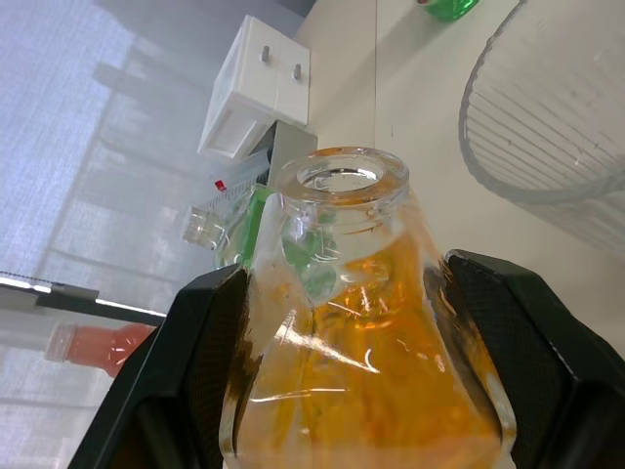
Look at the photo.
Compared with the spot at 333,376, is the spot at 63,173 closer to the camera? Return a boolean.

false

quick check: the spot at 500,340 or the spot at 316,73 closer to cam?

the spot at 500,340

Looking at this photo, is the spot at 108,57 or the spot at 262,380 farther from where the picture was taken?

the spot at 108,57

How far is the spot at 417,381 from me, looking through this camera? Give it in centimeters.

about 7.1 cm

